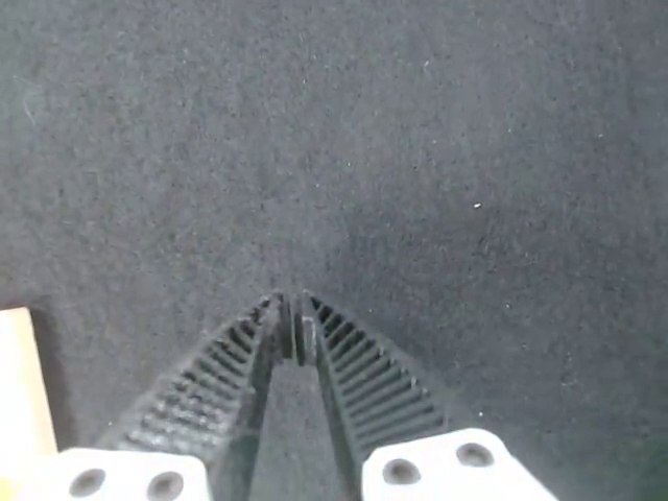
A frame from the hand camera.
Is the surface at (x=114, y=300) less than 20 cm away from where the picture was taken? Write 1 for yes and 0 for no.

1

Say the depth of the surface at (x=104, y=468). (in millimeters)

76 mm.

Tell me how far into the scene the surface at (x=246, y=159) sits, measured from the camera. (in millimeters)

149 mm.

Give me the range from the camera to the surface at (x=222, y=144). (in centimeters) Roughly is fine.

15 cm.

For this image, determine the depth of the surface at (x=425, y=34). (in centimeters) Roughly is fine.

15 cm.

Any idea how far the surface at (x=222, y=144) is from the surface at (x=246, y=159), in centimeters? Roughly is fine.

1 cm.

